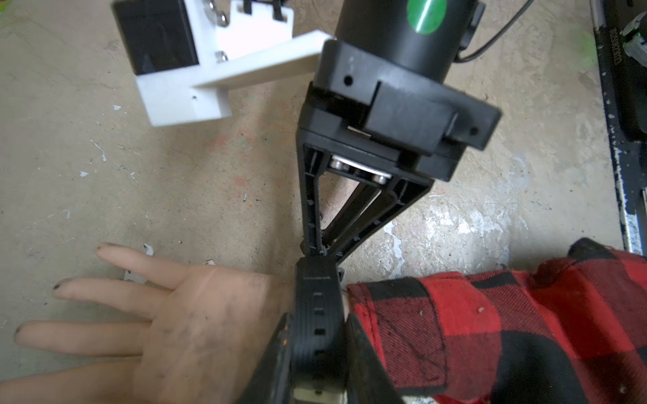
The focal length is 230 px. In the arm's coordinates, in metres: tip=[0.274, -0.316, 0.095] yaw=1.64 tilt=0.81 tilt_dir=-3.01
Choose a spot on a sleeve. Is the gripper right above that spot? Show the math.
Sleeve: at (490, 332)
Going straight down, the gripper lands at: (321, 326)
Gap right in the picture ≈ 0.085 m
Gap up in the picture ≈ -0.007 m
Picture right, in the arm's axes = (cos(yaw), sin(yaw)) = (cos(1.64), sin(1.64)) = (-0.069, 0.998)
Picture up, in the arm's axes = (-sin(yaw), cos(yaw)) = (-0.998, -0.069)
Move = gap right · picture right + gap up · picture up = 0.085 · (-0.069, 0.998) + (-0.007) · (-0.998, -0.069) = (0.001, 0.085) m
Target = tip + move = (0.274, -0.316) + (0.001, 0.085) = (0.275, -0.231) m
Distance to move = √(0.001² + 0.085²) = 0.085 m
Lined up (within 0.02 m)? 0.085 ≥ 0.02, so no
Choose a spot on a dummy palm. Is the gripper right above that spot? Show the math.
Dummy palm: at (210, 315)
Going straight down, the gripper lands at: (321, 326)
Gap right in the picture ≈ -0.066 m
Gap up in the picture ≈ 0.000 m
Picture right, in the arm's axes = (cos(yaw), sin(yaw)) = (cos(1.64), sin(1.64)) = (-0.069, 0.998)
Picture up, in the arm's axes = (-sin(yaw), cos(yaw)) = (-0.998, -0.069)
Move = gap right · picture right + gap up · picture up = -0.066 · (-0.069, 0.998) + 0.000 · (-0.998, -0.069) = (0.005, -0.066) m
Target = tip + move = (0.274, -0.316) + (0.005, -0.066) = (0.279, -0.382) m
Distance to move = √(0.005² + (-0.066)²) = 0.066 m
Lined up (within 0.02 m)? 0.066 ≥ 0.02, so no
